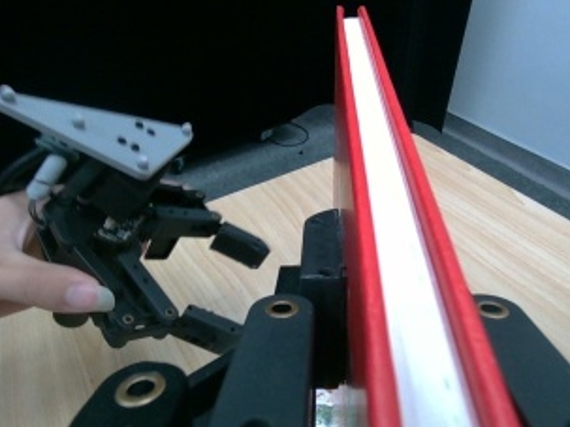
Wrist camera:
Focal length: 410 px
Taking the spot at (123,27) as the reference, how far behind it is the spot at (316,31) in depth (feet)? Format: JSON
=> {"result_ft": 1.1}
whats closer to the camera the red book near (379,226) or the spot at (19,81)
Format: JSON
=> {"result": "red book near (379,226)"}
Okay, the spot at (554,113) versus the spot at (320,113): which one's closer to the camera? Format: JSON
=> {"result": "spot at (554,113)"}
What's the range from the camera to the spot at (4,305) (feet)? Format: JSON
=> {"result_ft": 0.9}
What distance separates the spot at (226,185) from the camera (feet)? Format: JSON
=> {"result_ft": 5.3}
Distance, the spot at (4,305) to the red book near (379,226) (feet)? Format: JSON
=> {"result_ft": 0.9}
